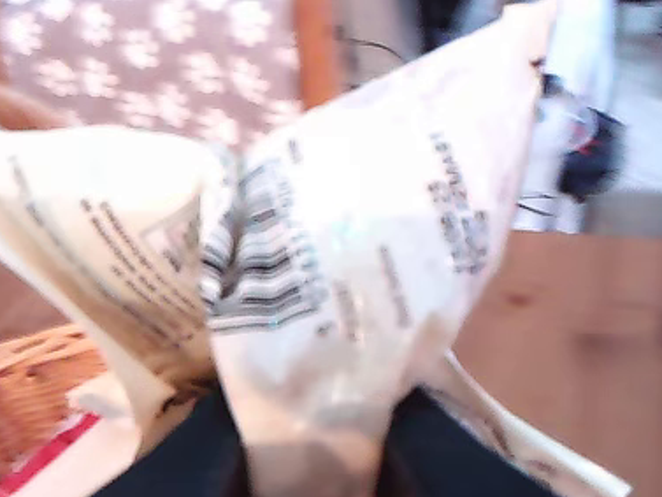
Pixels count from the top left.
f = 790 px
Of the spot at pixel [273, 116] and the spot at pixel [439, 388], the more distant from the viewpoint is the spot at pixel [273, 116].
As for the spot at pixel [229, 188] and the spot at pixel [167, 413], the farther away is the spot at pixel [167, 413].
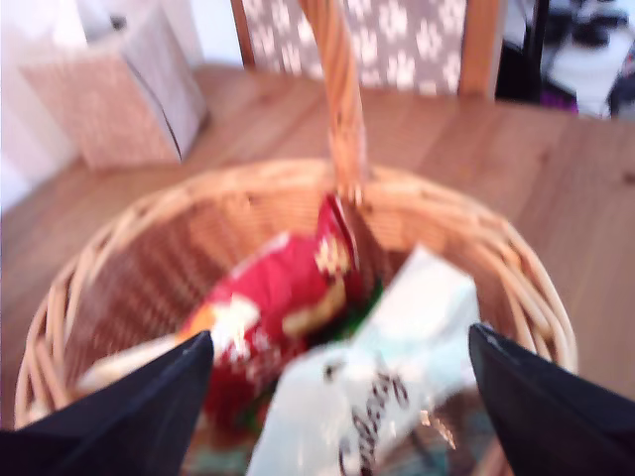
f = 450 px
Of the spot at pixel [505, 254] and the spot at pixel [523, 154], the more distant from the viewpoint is the spot at pixel [523, 154].
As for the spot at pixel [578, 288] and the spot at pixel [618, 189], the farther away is the spot at pixel [618, 189].
